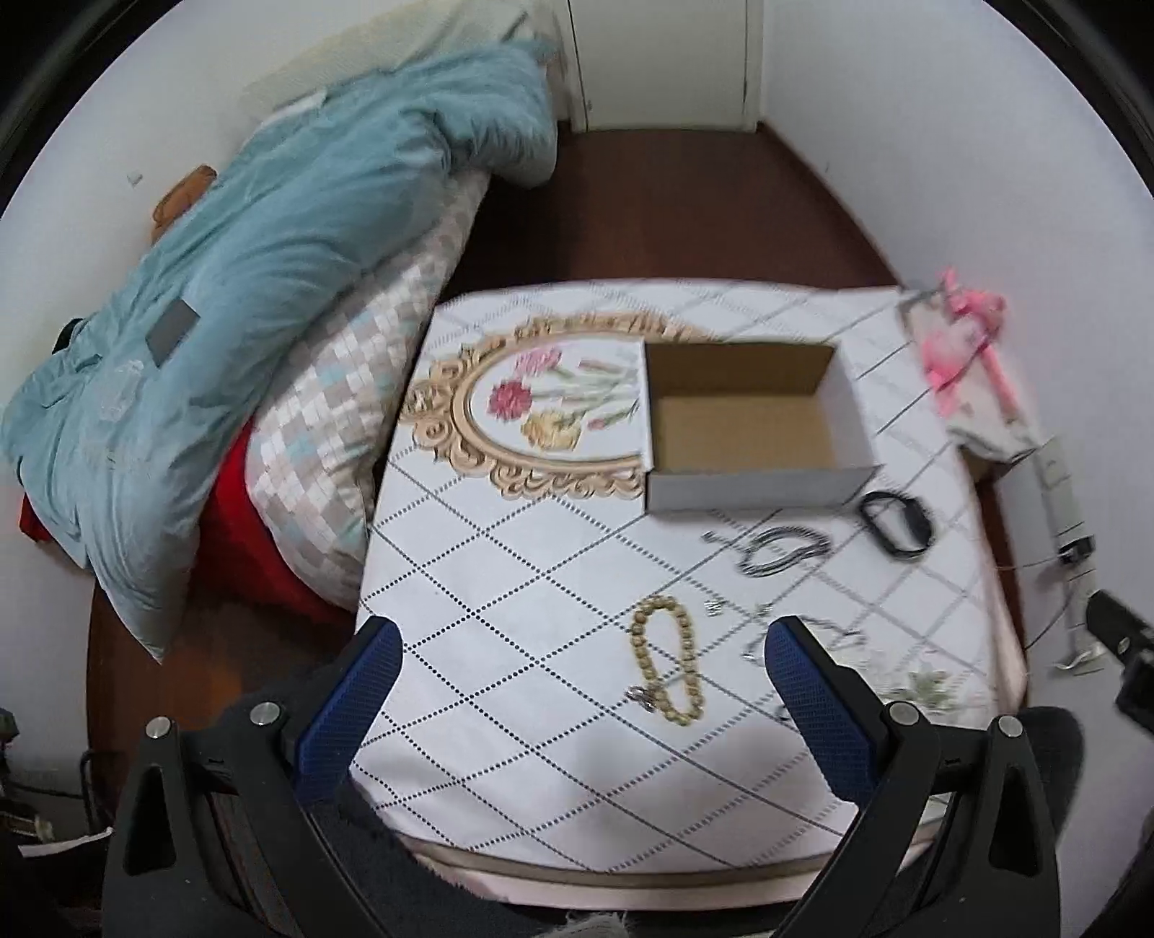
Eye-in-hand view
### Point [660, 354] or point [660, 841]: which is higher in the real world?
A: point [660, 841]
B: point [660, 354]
B

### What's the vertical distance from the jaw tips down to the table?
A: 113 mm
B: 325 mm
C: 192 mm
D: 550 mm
C

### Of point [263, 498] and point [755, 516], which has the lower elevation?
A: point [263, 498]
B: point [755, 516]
B

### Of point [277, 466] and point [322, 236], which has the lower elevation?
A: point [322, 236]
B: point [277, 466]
B

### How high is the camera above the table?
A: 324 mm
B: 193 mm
A

